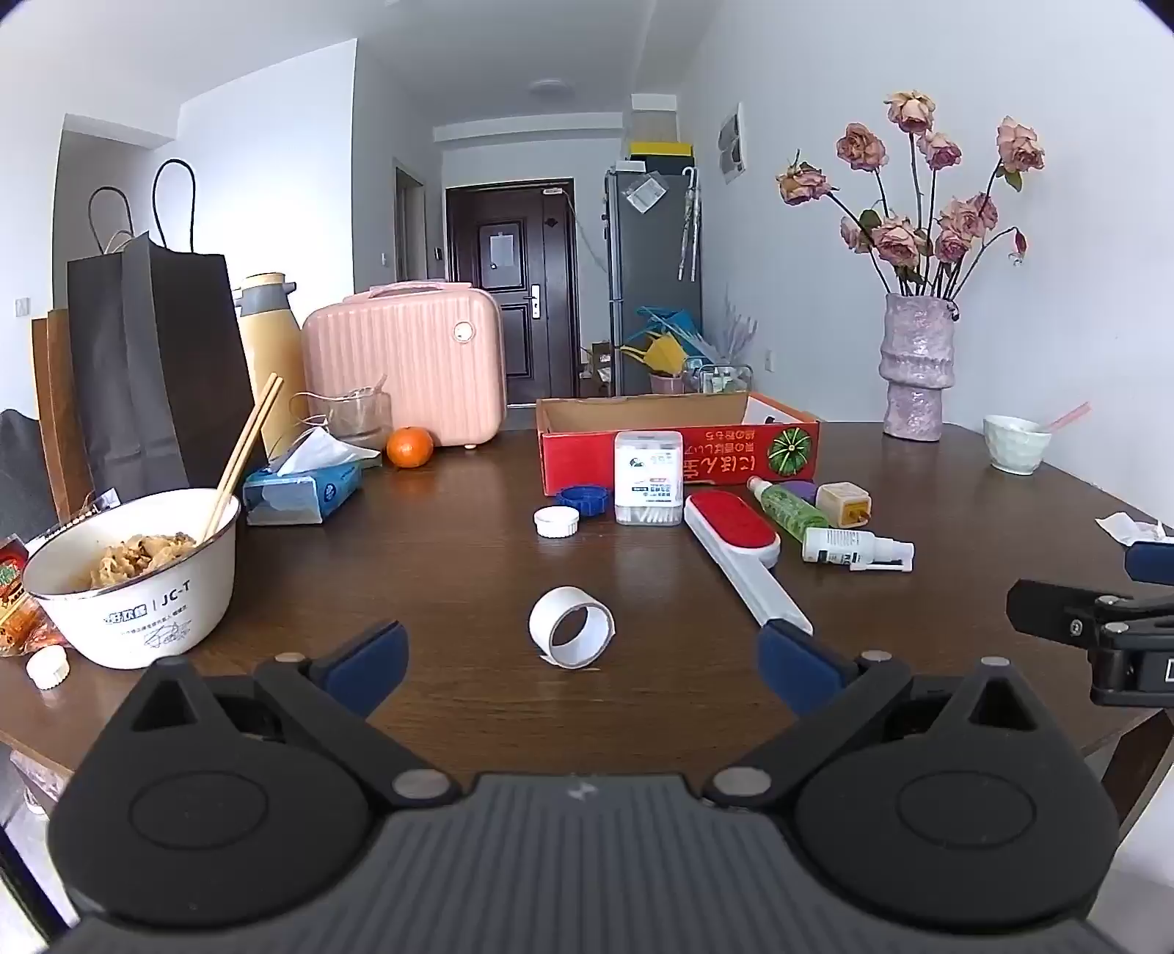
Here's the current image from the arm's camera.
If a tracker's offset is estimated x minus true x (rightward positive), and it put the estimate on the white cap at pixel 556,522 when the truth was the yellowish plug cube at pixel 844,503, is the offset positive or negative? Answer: negative
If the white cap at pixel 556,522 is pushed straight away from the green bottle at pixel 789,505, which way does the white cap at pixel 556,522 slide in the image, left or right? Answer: left
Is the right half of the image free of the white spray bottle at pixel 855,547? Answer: no
